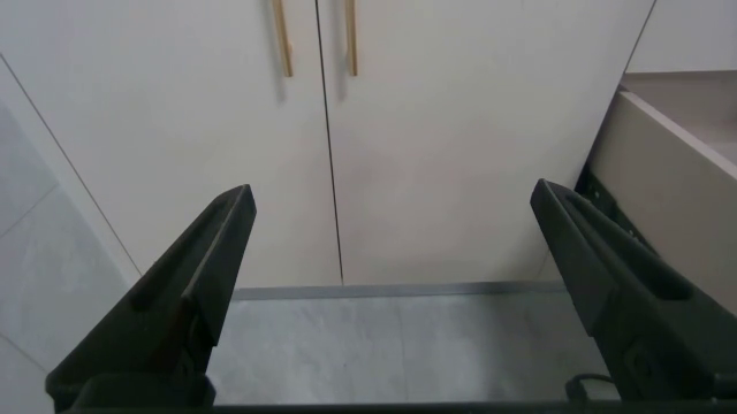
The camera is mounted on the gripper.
Tell me the distance from the camera to the cupboard doors seen at [334, 137].
0.538 metres
Tell me the distance from the camera to the spot at pixel [281, 361].
0.762 metres
Tell me the distance from the camera to the spot at pixel [303, 245].
0.684 metres
Tell me the distance from the camera to the spot at pixel [188, 189].
0.594 metres
Tell me the distance from the camera to the spot at pixel [158, 178].
0.580 metres
Tell me the distance from the camera to the spot at pixel [423, 154].
0.561 metres
Please tell me the depth of the spot at pixel [339, 253] as seen from the camera.
0.702 metres
